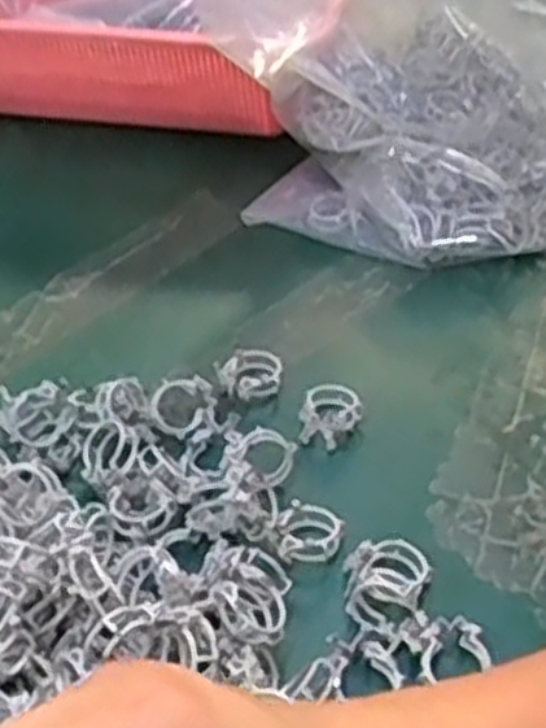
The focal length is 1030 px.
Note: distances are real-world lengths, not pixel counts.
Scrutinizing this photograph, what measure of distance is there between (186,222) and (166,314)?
0.248ft

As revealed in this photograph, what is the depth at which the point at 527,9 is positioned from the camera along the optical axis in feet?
1.614

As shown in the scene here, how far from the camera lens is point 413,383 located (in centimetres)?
48.3

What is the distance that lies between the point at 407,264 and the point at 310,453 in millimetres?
144

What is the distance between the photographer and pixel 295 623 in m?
0.389

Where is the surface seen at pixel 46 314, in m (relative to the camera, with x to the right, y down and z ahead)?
(-0.116, -0.025, 0.531)

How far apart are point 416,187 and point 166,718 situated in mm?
380

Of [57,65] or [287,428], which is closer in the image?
[287,428]

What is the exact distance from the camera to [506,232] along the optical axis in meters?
0.531

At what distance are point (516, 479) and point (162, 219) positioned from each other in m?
0.256

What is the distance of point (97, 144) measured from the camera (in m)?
0.653

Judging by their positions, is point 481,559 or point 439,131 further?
point 439,131

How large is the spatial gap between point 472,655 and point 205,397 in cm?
16.4

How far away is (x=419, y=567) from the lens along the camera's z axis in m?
0.401

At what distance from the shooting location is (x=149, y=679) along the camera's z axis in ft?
0.709

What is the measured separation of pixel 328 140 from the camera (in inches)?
22.01

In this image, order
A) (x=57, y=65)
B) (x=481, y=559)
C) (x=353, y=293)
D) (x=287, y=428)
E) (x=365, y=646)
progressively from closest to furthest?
(x=365, y=646) → (x=481, y=559) → (x=287, y=428) → (x=353, y=293) → (x=57, y=65)

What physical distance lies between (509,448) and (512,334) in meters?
0.075

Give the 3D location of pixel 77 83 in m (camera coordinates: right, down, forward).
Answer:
(-0.120, -0.173, 0.637)

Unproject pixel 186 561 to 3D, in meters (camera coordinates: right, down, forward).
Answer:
(-0.035, 0.079, 0.415)

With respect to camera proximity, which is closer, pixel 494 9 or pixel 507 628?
pixel 507 628

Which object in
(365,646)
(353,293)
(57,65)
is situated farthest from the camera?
(57,65)

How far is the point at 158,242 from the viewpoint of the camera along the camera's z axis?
571mm
